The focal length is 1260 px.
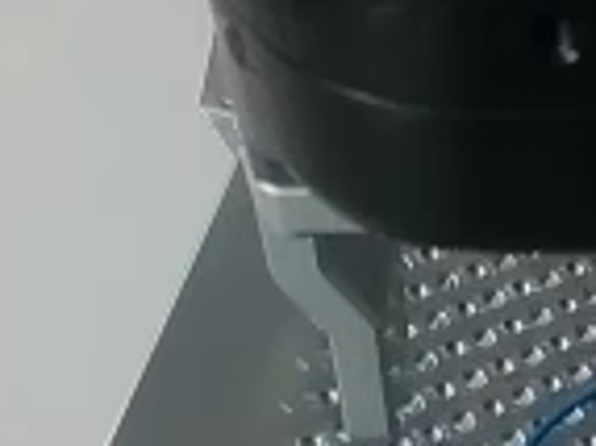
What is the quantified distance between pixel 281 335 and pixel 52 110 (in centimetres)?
13.4

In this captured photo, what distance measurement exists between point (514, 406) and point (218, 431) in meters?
0.111

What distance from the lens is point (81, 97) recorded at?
53.4 cm

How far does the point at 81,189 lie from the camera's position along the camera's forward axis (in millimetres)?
502

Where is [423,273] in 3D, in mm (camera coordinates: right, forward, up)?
(48, 498, -19)

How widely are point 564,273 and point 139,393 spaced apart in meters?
0.180

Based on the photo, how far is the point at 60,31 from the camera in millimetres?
556

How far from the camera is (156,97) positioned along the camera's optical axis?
0.543 m

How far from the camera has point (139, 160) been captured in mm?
518

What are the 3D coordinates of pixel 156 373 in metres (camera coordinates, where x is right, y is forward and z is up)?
(-0.048, 0.450, -0.052)

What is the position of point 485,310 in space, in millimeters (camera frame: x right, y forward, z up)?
(72, 493, -34)

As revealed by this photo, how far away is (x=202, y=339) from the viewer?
1.512ft

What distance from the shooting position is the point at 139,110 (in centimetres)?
53.6

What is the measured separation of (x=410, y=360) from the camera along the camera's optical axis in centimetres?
47.2

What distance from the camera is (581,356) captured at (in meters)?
0.489
